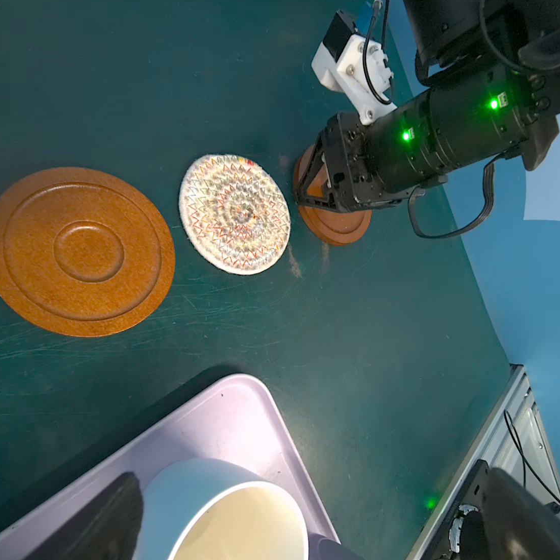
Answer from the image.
Find how much the brown disc at [79, 258] is above or below the end effector axis, per the wrist camera.
Answer:
Up by 0.2 centimetres
Find how much the pale woven round at [235, 216] is above or below the end effector axis, per the wrist camera.
Answer:
Up by 0.6 centimetres
Find how much the light blue cup at [238, 507] is above or below the end effector axis, per the wrist camera.
1) down by 14.5 centimetres 2) up by 14.5 centimetres
Answer:
1
Say whether the arm needs to shift left or right to align with the pale woven round at [235, 216].
1) left 2) right
Answer:
1
Which direction and how far sideways to align the fingertips with the brown disc at [79, 258]?
1) right by 15.3 centimetres 2) left by 15.3 centimetres
Answer:
2
Along the viewing direction, how far away is the brown disc at [79, 258]?
1) 22.9 centimetres 2) 12.1 centimetres
Answer:
1
